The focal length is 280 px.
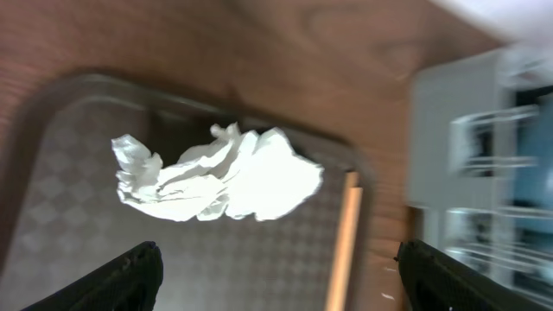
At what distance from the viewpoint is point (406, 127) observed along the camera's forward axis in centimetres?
34.9

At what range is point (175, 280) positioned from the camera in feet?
0.730

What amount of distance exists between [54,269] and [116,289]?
6.60 inches

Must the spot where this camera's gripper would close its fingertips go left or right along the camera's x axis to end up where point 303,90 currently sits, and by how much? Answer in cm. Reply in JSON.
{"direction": "right", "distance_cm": 2.6}

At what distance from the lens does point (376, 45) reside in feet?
1.078

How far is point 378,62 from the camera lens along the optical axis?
13.00 inches

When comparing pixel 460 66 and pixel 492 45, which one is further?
pixel 492 45

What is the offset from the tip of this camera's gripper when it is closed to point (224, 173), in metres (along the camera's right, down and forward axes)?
(-0.038, -0.021, 0.106)

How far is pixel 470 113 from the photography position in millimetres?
287

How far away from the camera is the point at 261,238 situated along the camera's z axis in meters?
0.256

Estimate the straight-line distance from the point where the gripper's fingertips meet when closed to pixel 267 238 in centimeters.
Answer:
17.0

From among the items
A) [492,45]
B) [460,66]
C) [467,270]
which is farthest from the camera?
[492,45]

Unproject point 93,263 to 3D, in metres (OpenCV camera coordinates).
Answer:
(-0.132, 0.077, 0.198)

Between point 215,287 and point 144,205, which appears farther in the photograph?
point 215,287

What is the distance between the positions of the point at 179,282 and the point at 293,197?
0.377 ft

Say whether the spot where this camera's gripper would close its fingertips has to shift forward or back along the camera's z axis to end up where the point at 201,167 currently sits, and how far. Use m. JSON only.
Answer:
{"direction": "forward", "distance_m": 0.097}

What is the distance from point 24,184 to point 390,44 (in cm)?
37.3

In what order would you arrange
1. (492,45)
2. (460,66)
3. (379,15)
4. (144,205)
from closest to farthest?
(144,205) < (460,66) < (379,15) < (492,45)

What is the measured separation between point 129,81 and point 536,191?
0.432 meters

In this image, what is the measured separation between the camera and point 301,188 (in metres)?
0.246

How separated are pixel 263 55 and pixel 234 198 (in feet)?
0.445

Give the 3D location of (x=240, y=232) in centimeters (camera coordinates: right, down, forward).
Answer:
(-3.4, 6.8, 24.8)

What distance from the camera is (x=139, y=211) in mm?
212

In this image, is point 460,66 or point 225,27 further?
point 460,66

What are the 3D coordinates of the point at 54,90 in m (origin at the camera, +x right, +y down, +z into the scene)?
(-0.154, -0.045, 0.191)

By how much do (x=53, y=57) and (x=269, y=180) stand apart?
0.583 feet

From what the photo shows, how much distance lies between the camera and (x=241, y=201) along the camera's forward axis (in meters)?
0.232
